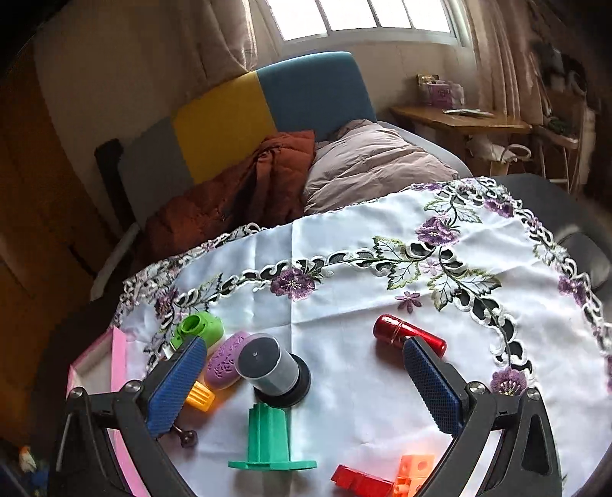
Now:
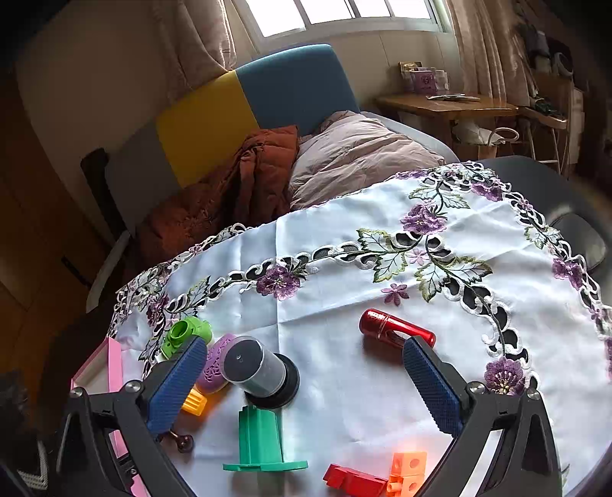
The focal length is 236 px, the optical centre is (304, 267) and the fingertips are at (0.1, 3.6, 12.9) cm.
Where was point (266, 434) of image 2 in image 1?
[276, 432]
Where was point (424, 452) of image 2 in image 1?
[432, 455]
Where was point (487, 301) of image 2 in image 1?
[495, 313]
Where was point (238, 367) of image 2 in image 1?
[254, 363]
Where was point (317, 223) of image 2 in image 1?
[333, 228]
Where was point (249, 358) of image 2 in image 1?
[265, 355]
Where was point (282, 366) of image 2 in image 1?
[295, 365]
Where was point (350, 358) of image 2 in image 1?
[363, 361]
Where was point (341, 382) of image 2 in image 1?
[353, 384]
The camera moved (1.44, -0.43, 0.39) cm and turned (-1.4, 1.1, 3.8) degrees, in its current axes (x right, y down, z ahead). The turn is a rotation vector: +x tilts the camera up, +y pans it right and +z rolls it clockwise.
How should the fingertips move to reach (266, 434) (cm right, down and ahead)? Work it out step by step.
Match in image 1: (276, 432)
Lens distortion: too large to triangulate
Estimated depth ≈ 15.3 cm
Right of the camera ≈ -3.0 cm
Down from the camera ≈ 13.4 cm
From the fingertips = (right, down, depth) − fingertips = (-3.0, 13.4, 15.3) − (0.1, 3.6, 12.9) = (-3.1, 9.8, 2.4) cm
Would closing now pinch that exact spot? no
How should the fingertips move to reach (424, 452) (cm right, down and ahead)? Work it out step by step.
Match in image 1: (432, 455)
Lens distortion: too large to triangulate
Estimated depth ≈ 11.3 cm
Right of the camera ≈ 8.6 cm
Down from the camera ≈ 13.2 cm
From the fingertips = (right, down, depth) − fingertips = (8.6, 13.2, 11.3) − (0.1, 3.6, 12.9) = (8.5, 9.6, -1.6) cm
Would closing now pinch that exact spot? no
